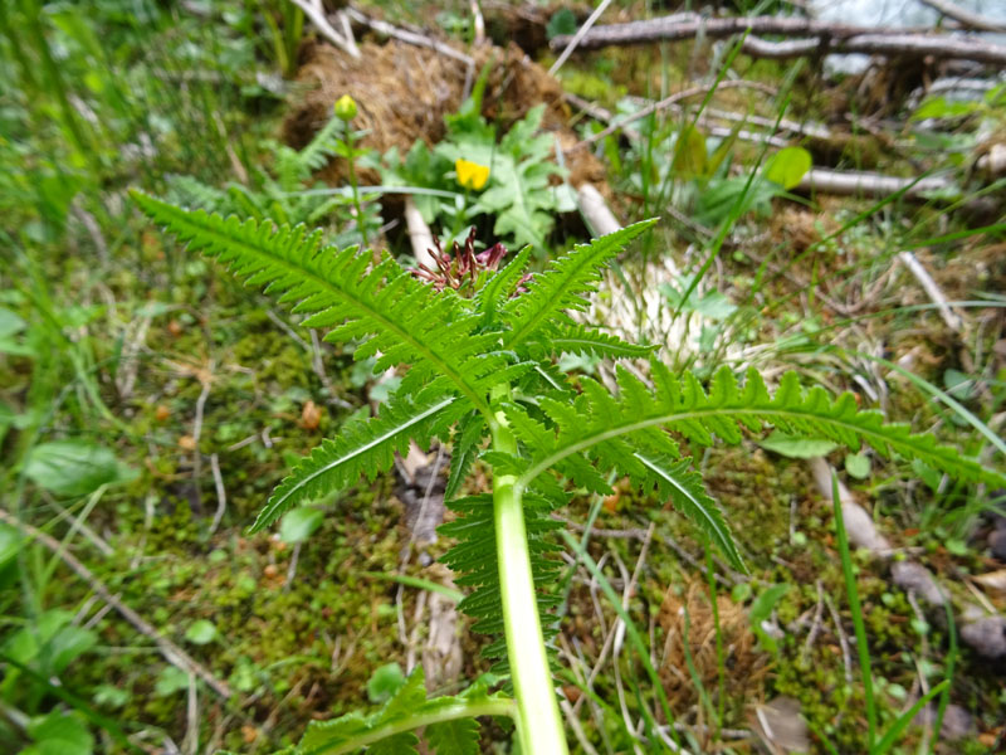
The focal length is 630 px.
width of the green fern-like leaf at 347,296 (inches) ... 0.8
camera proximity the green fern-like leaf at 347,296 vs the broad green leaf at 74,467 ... green fern-like leaf
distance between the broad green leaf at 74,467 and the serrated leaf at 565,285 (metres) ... 0.237
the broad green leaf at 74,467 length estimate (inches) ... 1.8
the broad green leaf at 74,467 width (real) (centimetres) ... 2.4
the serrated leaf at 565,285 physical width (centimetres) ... 1.3
